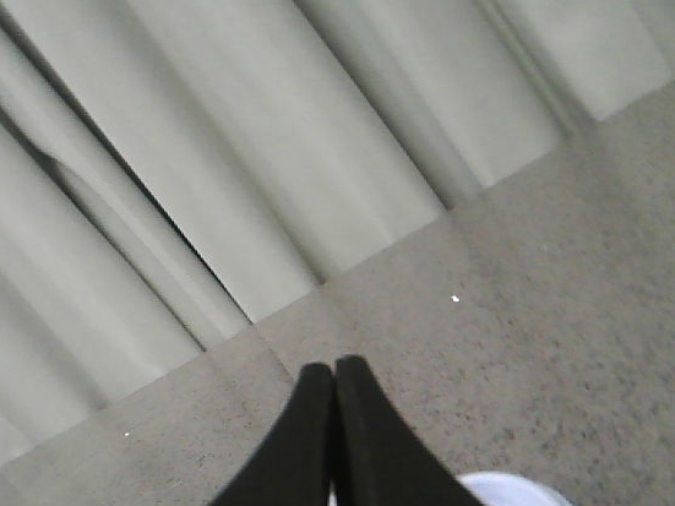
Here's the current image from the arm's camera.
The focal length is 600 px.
**Question:** Depth of the spot at (x=663, y=496) from the viewer?
**Answer:** I'd say 21.1cm.

**Question:** distance camera the spot at (x=375, y=6)
**Answer:** It's roughly 57.4cm from the lens.

**Question:** Between the spot at (x=491, y=403) and the spot at (x=597, y=125), how much farther out is the latter?
**Answer:** That's about 27.0cm.

**Question:** Determine whether the spot at (x=26, y=52) is positioned farther from the camera than the spot at (x=279, y=489). Write 1 for yes and 0 for no.
**Answer:** 1

**Question:** Distance of the spot at (x=12, y=183) from the lens?
**Answer:** Somewhere near 67.4cm.

